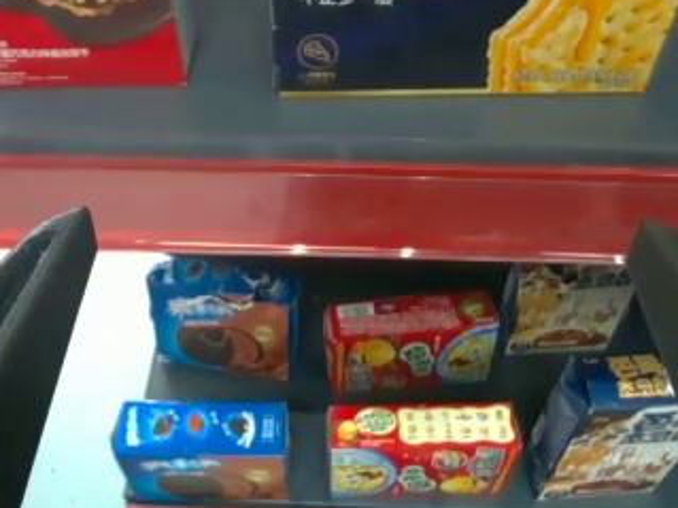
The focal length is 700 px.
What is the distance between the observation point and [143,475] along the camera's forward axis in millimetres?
553

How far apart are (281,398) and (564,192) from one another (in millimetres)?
413

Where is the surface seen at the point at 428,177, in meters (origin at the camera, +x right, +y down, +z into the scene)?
(0.035, -0.030, 0.281)

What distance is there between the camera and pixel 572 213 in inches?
11.40

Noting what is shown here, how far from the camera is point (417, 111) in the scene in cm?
29.9

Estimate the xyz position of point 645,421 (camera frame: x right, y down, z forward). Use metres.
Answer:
(0.218, 0.120, 0.510)

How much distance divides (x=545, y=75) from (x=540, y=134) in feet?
0.091

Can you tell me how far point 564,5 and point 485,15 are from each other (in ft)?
0.098

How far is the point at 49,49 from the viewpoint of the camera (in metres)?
0.293

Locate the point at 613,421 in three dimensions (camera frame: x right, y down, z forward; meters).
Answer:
(0.194, 0.119, 0.506)

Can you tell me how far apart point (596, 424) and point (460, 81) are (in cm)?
31.1

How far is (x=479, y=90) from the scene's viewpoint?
30.5 centimetres

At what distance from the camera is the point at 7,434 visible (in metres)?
0.091

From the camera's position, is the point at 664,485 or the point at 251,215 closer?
the point at 251,215

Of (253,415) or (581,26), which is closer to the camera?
(581,26)

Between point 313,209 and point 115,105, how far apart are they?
0.318ft

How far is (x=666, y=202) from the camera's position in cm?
28.8

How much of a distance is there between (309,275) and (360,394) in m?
0.118

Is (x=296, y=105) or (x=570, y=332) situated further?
(x=570, y=332)

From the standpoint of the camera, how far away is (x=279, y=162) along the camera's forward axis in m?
0.284

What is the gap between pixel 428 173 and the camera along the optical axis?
282mm
